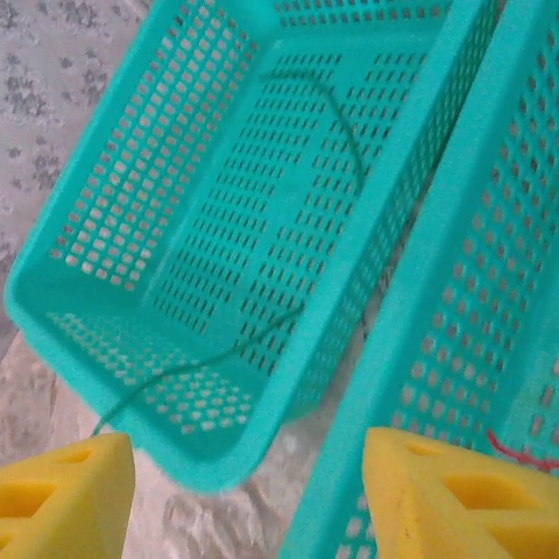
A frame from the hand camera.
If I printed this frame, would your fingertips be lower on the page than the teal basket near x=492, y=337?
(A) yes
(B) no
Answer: A
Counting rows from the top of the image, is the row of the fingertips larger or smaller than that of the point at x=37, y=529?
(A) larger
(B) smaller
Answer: B
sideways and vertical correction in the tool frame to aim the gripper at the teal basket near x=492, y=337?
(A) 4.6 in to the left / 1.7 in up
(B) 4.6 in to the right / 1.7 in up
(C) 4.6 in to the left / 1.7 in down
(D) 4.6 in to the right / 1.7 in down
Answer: D
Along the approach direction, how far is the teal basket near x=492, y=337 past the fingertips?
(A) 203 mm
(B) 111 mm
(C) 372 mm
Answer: B
